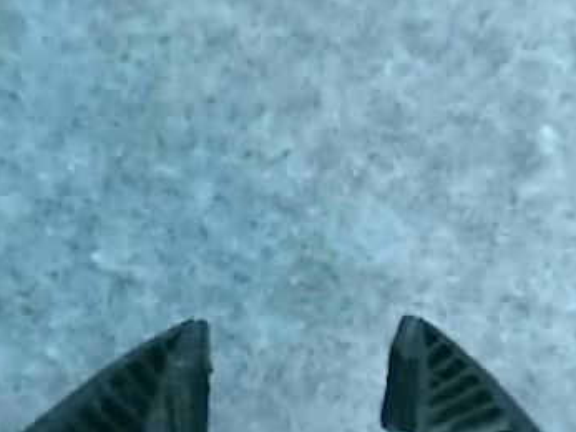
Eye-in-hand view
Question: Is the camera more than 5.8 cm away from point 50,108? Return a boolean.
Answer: True

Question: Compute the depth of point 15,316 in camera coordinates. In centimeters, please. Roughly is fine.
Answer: Around 13 cm.

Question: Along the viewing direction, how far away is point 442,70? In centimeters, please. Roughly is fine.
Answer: Around 13 cm.

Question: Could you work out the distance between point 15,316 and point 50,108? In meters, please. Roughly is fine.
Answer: Around 0.04 m.

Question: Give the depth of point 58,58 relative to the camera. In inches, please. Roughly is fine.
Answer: Around 5 in.

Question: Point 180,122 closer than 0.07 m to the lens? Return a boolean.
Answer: False

